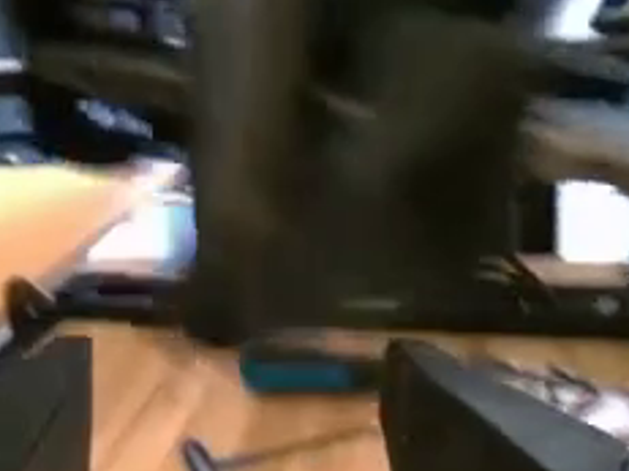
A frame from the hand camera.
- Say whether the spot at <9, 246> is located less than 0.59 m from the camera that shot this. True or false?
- False.
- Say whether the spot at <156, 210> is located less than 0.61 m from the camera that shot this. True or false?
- False.
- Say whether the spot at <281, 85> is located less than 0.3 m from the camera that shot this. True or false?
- True.
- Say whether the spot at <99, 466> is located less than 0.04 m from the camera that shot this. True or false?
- False.
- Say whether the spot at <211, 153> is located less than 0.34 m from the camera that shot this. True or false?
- True.
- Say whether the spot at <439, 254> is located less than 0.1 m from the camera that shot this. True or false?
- False.
